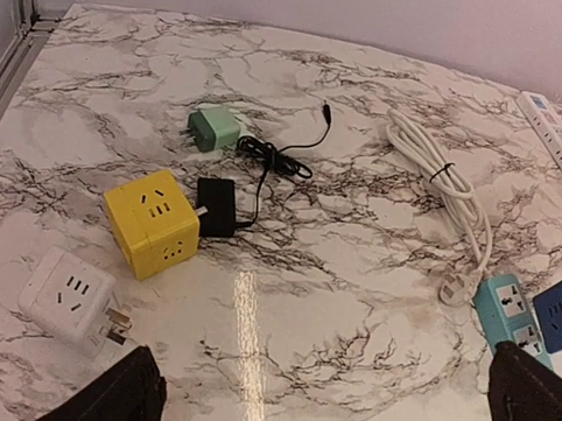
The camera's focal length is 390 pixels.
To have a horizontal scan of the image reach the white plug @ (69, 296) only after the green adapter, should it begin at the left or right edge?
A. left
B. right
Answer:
B.
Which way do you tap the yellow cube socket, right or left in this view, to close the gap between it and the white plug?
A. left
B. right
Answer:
A.
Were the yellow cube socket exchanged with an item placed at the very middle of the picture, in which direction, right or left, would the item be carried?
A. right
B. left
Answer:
B.
